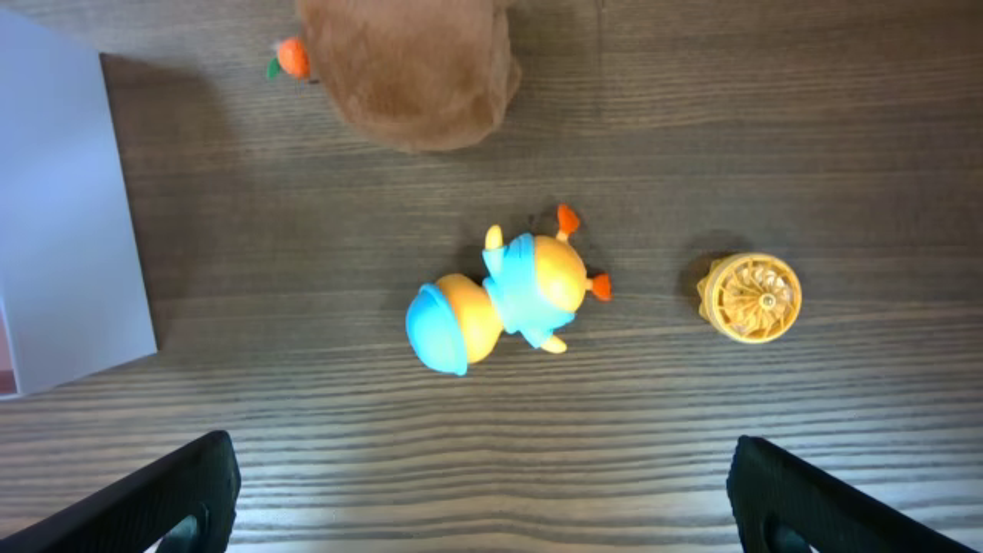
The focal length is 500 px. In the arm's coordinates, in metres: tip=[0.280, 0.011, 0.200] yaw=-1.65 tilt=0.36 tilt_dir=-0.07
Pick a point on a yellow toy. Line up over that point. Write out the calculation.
Yellow toy: pixel (748, 289)
Where the gripper would land: (489, 319)
Offset right in the image ≈ 0.143 m
Offset up in the image ≈ 0.015 m
Image right, in the arm's axes = (cos(yaw), sin(yaw)) = (cos(-1.65), sin(-1.65)) = (-0.079, -0.997)
Image up, in the arm's axes = (-sin(yaw), cos(yaw)) = (0.997, -0.079)
Move = offset right × image right + offset up × image up = 0.143 × (-0.079, -0.997) + 0.015 × (0.997, -0.079) = (0.004, -0.144) m
Target = tip + move = (0.280, 0.011) + (0.004, -0.144) = (0.284, -0.133) m
Length of the move = √(0.004² + (-0.144)²) = 0.144 m
Lined up before the move (within 0.02 m)? 0.144 ≥ 0.02, so no
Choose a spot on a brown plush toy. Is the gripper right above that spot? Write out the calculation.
Brown plush toy: pixel (415, 66)
Where the gripper would land: (489, 319)
Offset right in the image ≈ -0.031 m
Offset up in the image ≈ 0.116 m
Image right, in the arm's axes = (cos(yaw), sin(yaw)) = (cos(-1.65), sin(-1.65)) = (-0.079, -0.997)
Image up, in the arm's axes = (-sin(yaw), cos(yaw)) = (0.997, -0.079)
Move = offset right × image right + offset up × image up = -0.031 × (-0.079, -0.997) + 0.116 × (0.997, -0.079) = (0.118, 0.022) m
Target = tip + move = (0.280, 0.011) + (0.118, 0.022) = (0.398, 0.033) m
Length of the move = √(0.118² + 0.022²) = 0.120 m
Lined up (within 0.02 m)? 0.120 ≥ 0.02, so no
